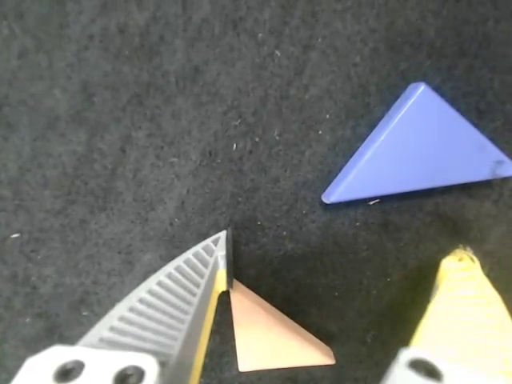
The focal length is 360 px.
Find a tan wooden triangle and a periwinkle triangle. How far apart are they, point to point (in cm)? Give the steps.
Tan wooden triangle: at (268, 337), depth ≈ 11.6 cm
Periwinkle triangle: at (424, 153), depth ≈ 10.9 cm
Gap in the image plane ≈ 7.4 cm
Depth gap = 11.6 - 10.9 = 0.7 cm
Total distance = √(gap in the image plane² + depth gap²) = √(7.4² + 0.7²) = 7.4 cm
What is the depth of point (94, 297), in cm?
12.4
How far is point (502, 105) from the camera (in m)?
0.116
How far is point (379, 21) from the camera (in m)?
0.109
